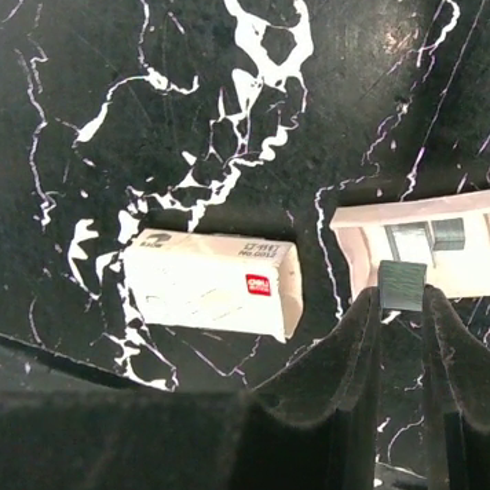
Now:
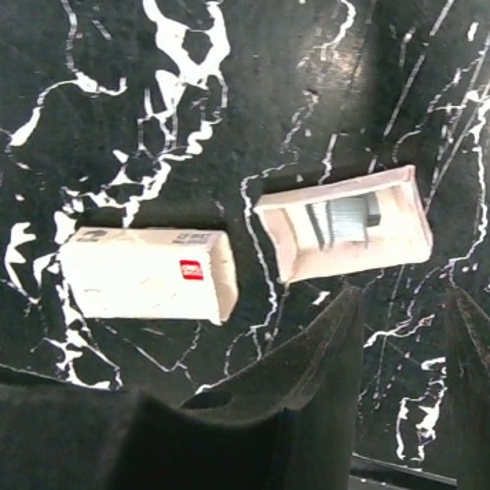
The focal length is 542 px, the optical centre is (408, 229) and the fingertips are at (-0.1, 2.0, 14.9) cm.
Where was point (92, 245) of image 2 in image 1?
[157, 251]
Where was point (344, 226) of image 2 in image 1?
[425, 249]
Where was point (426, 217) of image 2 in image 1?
out of view
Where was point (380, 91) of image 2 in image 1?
[479, 103]
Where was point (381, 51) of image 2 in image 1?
[486, 59]
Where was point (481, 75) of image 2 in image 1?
out of view
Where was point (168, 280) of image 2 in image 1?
[233, 293]
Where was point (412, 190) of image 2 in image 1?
out of view
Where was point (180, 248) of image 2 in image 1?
[247, 261]
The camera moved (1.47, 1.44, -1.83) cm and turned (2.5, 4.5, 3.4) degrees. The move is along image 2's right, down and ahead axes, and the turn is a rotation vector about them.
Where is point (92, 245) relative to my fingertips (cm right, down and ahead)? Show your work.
In image 1: (157, 251)
Lens distortion: small
With the camera's turn undone = (157, 251) rotated by (-2.5, -4.5, -3.4) degrees = (105, 293)
Shift in y = 293 - 245 = 48 px
Pixels from centre = 293 - 229 = 64 px
Depth = (focal length * move down - pixels from centre * move ahead) / shift = (542 * 1.44 - 64 * (-1.83)) / 48 = (780.48 - (-117.12)) / 48 = 897.6 / 48 = 18.7 cm
Right of the camera = (x - centre x) * depth / focal length = (92 - 408) * 18.7 / 542 = -10.9 cm
Down from the camera = (y - centre y) * depth / focal length = (245 - 229) * 18.7 / 542 = 0.6 cm
From the fingertips = (right, down, depth) - fingertips = (-10.9, 0.6, 18.7) - (-0.1, 2.0, 14.9) = (-10.8, -1.4, 3.8) cm
Between the fingers? no
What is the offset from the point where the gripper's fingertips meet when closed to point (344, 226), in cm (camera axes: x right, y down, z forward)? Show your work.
In image 1: (425, 249)
Lens distortion: small
With the camera's turn undone = (425, 249) rotated by (-2.5, -4.5, -3.4) degrees = (384, 273)
Shift in y = 273 - 226 = 47 px
Pixels from centre = 273 - 229 = 44 px
Depth = (focal length * move down - pixels from centre * move ahead) / shift = (542 * 1.44 - 44 * (-1.83)) / 47 = (780.48 - (-80.52)) / 47 = 861 / 47 = 18.3 cm
Right of the camera = (x - centre x) * depth / focal length = (344 - 408) * 18.3 / 542 = -2.2 cm
Down from the camera = (y - centre y) * depth / focal length = (226 - 229) * 18.3 / 542 = -0.1 cm
From the fingertips = (right, down, depth) - fingertips = (-2.2, -0.1, 18.3) - (-0.1, 2.0, 14.9) = (-2.1, -2.1, 3.4) cm
Between the fingers? no
